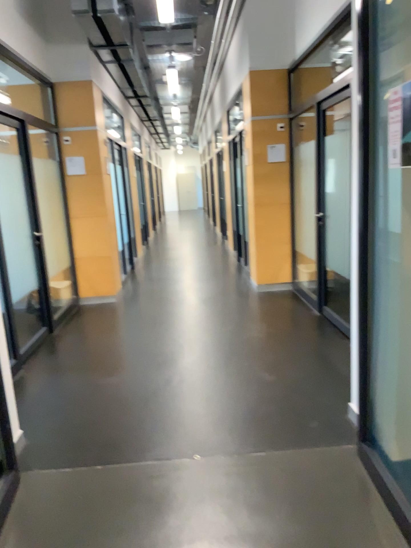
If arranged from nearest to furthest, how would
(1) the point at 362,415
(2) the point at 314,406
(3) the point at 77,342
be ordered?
(1) the point at 362,415, (2) the point at 314,406, (3) the point at 77,342

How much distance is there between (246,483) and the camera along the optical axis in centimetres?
217

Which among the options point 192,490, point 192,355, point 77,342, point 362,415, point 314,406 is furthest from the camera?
point 77,342

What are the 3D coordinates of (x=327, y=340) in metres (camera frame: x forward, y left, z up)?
(4.00, -1.05, -0.59)

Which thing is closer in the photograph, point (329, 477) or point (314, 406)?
point (329, 477)

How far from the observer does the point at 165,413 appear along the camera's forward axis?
287 cm

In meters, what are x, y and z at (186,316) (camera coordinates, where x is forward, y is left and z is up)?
(4.94, 0.22, -0.48)

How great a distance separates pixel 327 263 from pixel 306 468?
248cm

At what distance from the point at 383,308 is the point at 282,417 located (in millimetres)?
985

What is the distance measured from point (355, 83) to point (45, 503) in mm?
2438

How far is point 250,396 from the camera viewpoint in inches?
119

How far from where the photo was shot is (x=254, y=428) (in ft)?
8.66

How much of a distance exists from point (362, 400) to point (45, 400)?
206cm

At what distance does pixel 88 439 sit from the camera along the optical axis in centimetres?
263

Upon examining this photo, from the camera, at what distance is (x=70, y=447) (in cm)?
256

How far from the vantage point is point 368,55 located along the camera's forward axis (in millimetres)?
1975

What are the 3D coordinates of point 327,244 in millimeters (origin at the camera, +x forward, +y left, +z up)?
(4383, -1154, 270)

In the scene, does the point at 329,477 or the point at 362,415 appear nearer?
the point at 329,477

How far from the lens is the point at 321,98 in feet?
13.2

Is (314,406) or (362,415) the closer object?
(362,415)

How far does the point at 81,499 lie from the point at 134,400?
95 cm

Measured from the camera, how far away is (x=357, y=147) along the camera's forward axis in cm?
219

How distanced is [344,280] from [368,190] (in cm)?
193
